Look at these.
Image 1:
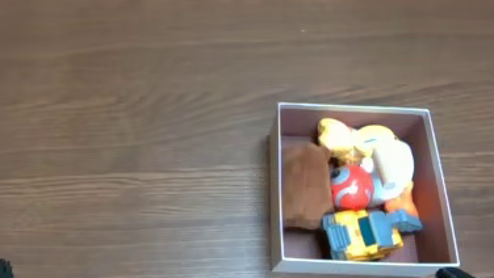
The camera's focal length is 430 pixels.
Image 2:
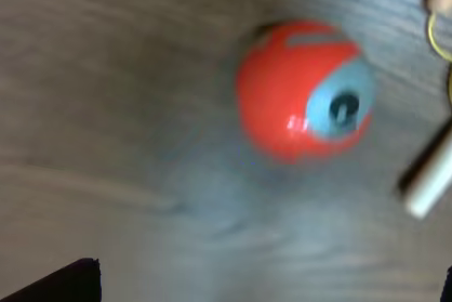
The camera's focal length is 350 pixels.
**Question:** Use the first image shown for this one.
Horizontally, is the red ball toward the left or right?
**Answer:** Right

